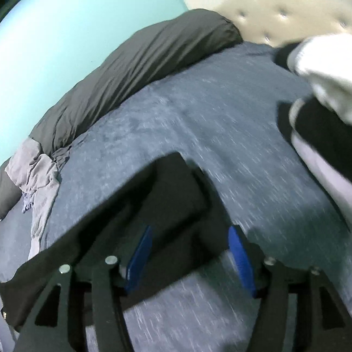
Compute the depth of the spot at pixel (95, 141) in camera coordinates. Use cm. 46.0 cm
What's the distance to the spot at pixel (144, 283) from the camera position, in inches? 5.9 in
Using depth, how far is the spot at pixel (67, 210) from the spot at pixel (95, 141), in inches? 9.0 in
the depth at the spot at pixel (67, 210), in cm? 32.1 cm
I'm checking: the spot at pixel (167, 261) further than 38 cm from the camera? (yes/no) no
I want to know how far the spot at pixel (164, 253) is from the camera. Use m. 0.164 m
